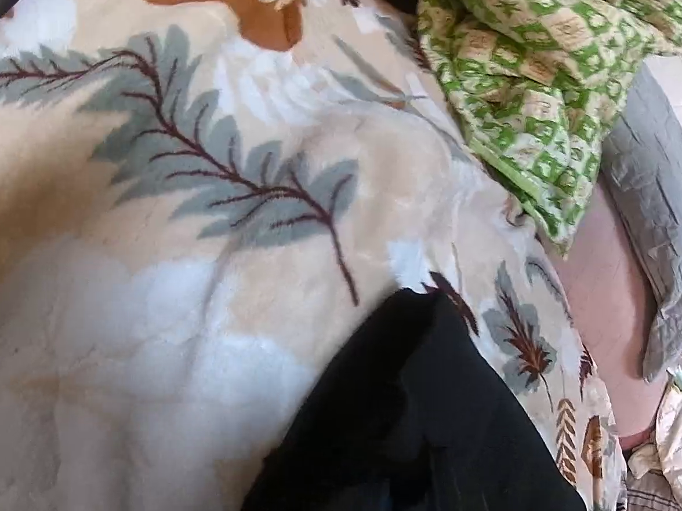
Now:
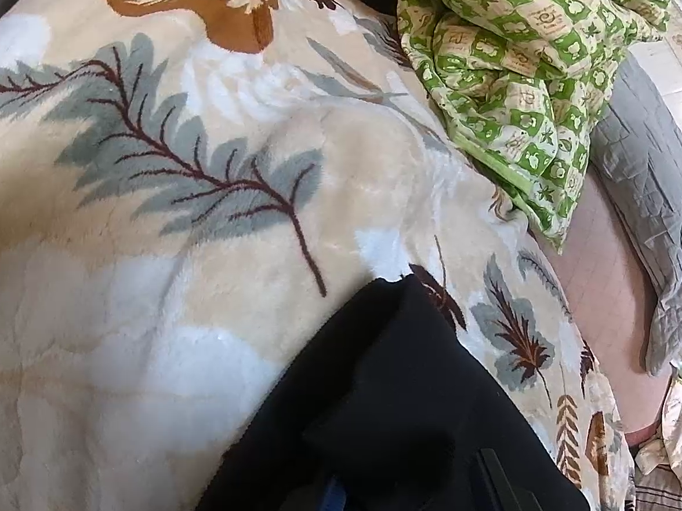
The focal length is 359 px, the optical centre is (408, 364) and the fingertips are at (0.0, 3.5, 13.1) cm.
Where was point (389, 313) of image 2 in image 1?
[423, 326]
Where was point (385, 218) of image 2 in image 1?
[414, 229]
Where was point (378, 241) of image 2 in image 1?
[406, 252]
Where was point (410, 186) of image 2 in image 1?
[436, 198]
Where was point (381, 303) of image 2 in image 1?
[413, 315]
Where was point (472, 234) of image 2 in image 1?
[484, 241]
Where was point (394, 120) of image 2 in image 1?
[425, 132]
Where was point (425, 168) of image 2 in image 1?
[451, 181]
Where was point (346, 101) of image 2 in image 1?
[376, 108]
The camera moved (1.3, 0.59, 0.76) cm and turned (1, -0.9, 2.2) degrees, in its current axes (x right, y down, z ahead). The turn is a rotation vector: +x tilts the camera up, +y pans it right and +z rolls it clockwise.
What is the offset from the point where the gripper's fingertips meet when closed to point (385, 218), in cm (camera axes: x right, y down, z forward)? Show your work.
Match in image 1: (414, 229)
Lens distortion: small
Without the rotation = (414, 229) rotated by (-1, 0.9, -2.2) degrees = (415, 236)
Disparity in x = 415 − 385 = 30 px
Pixels from centre = 415 − 408 = 7 px
Depth = (focal length × move right − pixels from centre × move ahead) ÷ disparity = (359 × 1.3 − 7 × 0.76) ÷ 30 = (466.7 − 5.32) ÷ 30 = 461.38 ÷ 30 = 15.4 cm
Right of the camera ≈ -1.0 cm
Down from the camera ≈ -6.7 cm
Offset = (right, down, depth) − fingertips = (-1.0, -6.7, 15.4) − (0.0, 3.5, 13.1) = (-1.0, -10.2, 2.3) cm
Would the fingertips close on that exact spot? no
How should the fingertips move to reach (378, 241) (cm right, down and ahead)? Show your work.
Match in image 1: (406, 252)
Lens distortion: small
Without the rotation = (406, 252) rotated by (-1, 0.9, -2.2) degrees = (407, 259)
Disparity in x = 407 − 378 = 29 px
Pixels from centre = 407 − 408 = -1 px
Depth = (focal length × move right − pixels from centre × move ahead) ÷ disparity = (359 × 1.3 − (-1) × 0.76) ÷ 29 = (466.7 − (-0.76)) ÷ 29 = 467.46 ÷ 29 = 16.1 cm
Right of the camera ≈ -1.4 cm
Down from the camera ≈ -5.8 cm
Offset = (right, down, depth) − fingertips = (-1.4, -5.8, 16.1) − (0.0, 3.5, 13.1) = (-1.4, -9.3, 3.0) cm
Would the fingertips close on that exact spot? no
